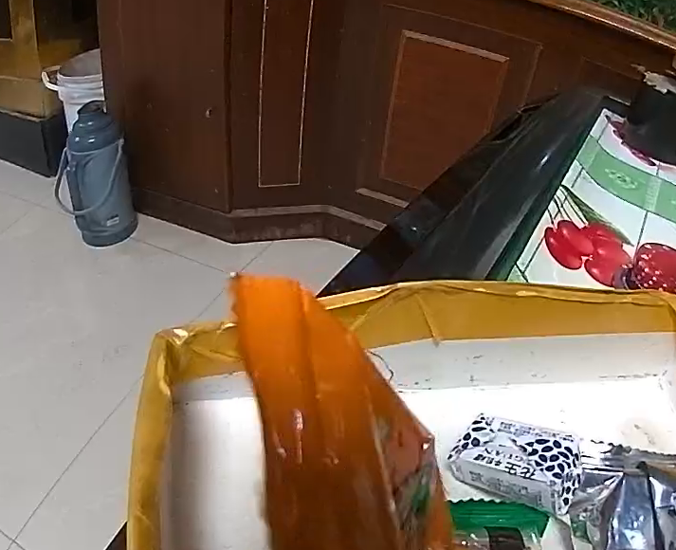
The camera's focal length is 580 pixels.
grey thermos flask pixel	96,180
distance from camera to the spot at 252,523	0.14 m
